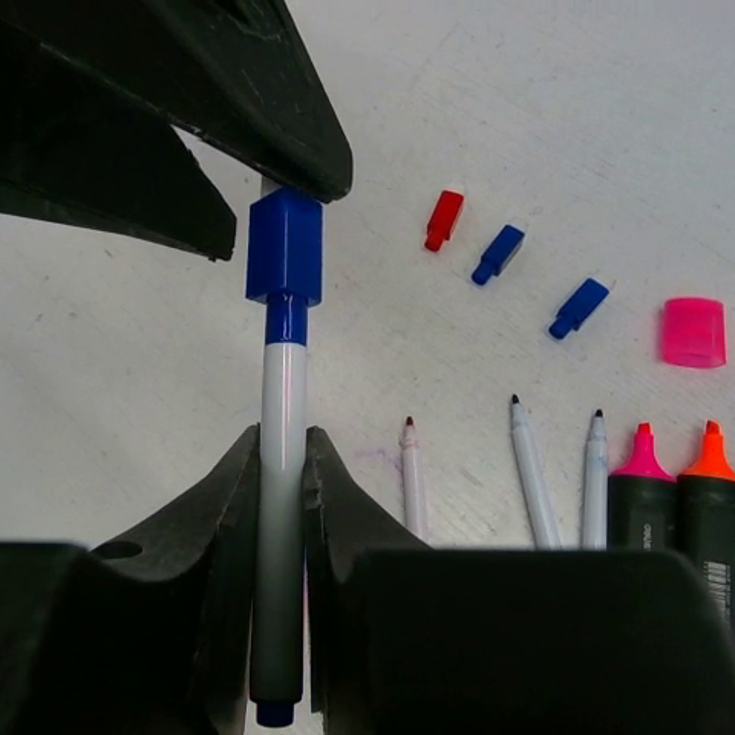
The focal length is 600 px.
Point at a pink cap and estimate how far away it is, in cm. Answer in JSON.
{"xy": [694, 325], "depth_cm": 28.0}
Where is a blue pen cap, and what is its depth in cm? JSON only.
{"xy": [285, 218], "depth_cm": 12.3}
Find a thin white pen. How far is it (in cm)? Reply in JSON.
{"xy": [527, 455], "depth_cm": 27.7}
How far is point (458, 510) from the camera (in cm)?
27.9
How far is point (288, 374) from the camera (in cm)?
12.0
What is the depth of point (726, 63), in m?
0.35
